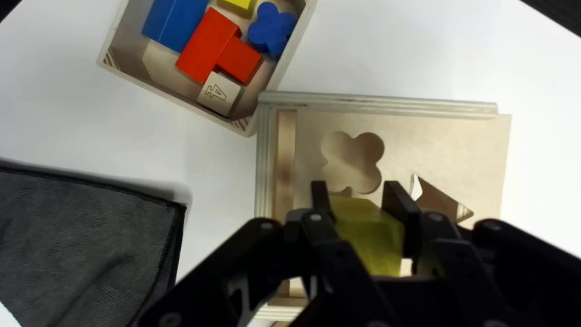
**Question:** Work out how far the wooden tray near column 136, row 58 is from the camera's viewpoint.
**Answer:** 30.8 centimetres.

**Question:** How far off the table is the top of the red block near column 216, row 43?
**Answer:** 3.5 centimetres.

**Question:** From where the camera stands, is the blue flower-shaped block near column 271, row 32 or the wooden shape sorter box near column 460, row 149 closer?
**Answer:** The wooden shape sorter box.

